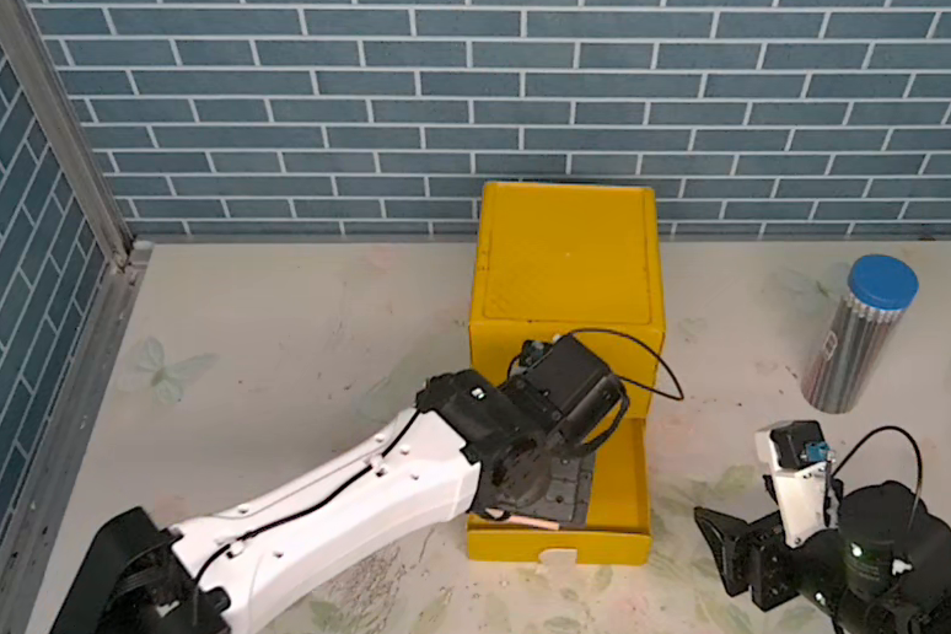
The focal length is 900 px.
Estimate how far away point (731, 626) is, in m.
0.90
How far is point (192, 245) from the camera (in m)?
1.26
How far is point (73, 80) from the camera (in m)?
1.07
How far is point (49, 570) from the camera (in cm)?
93.8
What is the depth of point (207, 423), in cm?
109.8
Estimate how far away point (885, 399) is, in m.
1.08
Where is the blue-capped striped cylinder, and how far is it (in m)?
(849, 352), 0.982 m
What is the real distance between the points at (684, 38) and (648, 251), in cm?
28.5
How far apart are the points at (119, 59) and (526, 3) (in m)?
0.47
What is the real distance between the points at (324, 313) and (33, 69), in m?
0.43
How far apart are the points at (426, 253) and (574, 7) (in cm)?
40.2
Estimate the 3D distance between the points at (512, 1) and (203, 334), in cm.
55.2
